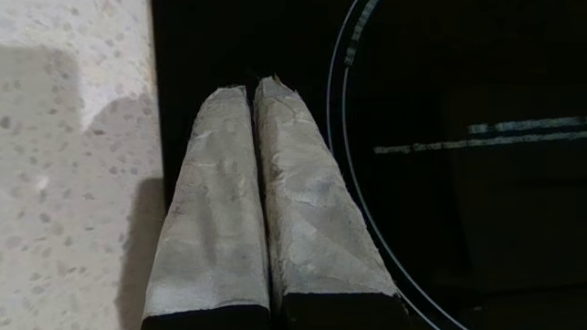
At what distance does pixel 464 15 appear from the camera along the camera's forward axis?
9.69 inches

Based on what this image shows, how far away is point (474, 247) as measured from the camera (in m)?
0.227

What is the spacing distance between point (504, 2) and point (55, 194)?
0.191 meters

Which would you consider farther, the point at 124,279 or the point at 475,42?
the point at 475,42

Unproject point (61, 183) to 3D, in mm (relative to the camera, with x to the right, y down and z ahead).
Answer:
(-82, 7, 202)

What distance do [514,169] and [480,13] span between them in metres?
0.063

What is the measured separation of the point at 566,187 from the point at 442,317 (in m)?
0.070

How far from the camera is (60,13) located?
0.704 ft

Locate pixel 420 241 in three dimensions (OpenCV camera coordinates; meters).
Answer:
(0.044, 0.027, 0.223)

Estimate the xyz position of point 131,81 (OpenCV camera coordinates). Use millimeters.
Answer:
(-61, -31, 215)

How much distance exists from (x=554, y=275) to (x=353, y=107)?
9.3 cm

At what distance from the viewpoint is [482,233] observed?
0.750ft

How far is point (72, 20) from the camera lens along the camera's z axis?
0.215 meters

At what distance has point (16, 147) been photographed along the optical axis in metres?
0.201

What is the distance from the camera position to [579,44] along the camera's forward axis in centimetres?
25.5

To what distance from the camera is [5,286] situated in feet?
0.629

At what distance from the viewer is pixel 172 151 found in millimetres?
210

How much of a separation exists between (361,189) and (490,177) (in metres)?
0.050

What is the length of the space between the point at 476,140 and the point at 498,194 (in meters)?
0.021
